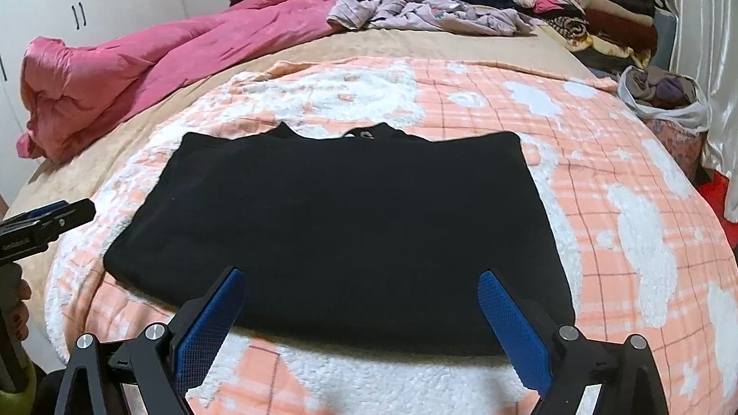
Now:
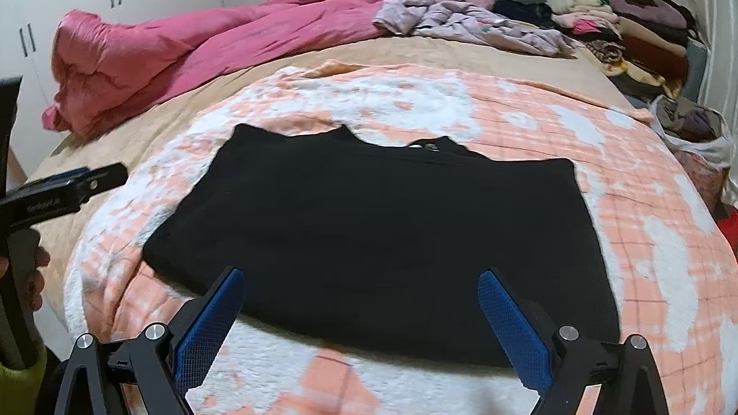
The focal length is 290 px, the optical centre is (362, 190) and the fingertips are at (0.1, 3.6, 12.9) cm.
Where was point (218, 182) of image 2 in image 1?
[167, 191]
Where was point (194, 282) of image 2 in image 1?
[147, 284]
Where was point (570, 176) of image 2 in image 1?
[515, 149]
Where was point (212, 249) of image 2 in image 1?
[161, 252]
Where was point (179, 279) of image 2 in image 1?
[135, 283]
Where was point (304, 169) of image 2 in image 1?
[242, 169]
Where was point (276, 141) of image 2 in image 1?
[221, 146]
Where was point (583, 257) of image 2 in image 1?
[535, 232]
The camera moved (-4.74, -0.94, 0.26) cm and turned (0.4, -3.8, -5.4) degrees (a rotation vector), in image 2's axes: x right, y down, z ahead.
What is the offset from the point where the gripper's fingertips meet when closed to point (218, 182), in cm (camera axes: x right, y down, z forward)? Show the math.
In image 1: (167, 191)
Lens distortion: too large to triangulate
Estimated depth ~ 29.9 cm
Right of the camera ~ -16.3 cm
Down from the camera ~ -0.9 cm
Offset = (right, down, depth) - fingertips = (-16.3, -0.9, 29.9) - (0.1, 3.6, 12.9) = (-16.4, -4.5, 17.0) cm
Between the fingers? no
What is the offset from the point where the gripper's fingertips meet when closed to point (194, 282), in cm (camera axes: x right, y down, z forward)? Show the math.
In image 1: (147, 284)
Lens distortion: too large to triangulate
Estimated depth ~ 21.2 cm
Right of the camera ~ -14.5 cm
Down from the camera ~ 8.0 cm
Offset = (right, down, depth) - fingertips = (-14.5, 8.0, 21.2) - (0.1, 3.6, 12.9) = (-14.6, 4.4, 8.3) cm
Between the fingers? no
